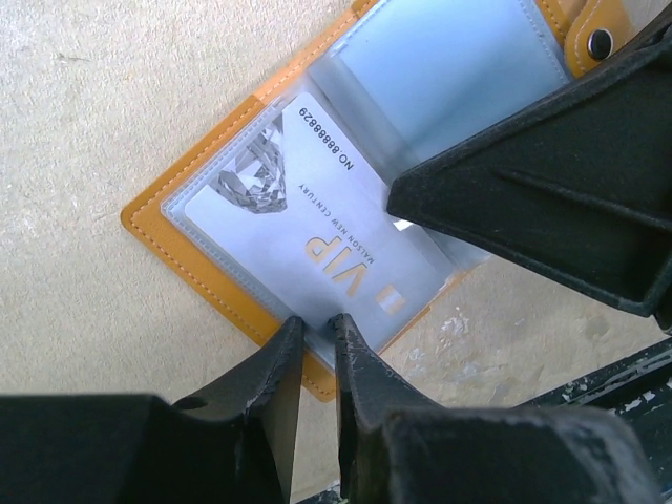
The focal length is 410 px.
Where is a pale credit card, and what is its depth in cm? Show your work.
Location: (292, 205)
Opposite edges: (240, 147), (407, 321)
Size in the image = sqrt((407 - 240)^2 + (321 - 147)^2) = 241 px
True size: about 8.9 cm
Depth = focal length * true size / size in the image = 410 * 8.9 / 241 = 15.1 cm
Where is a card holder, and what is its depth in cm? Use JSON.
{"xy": [406, 78], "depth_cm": 14.1}
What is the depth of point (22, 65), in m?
0.117
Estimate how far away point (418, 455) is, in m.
0.030
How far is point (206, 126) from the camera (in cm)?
13.2
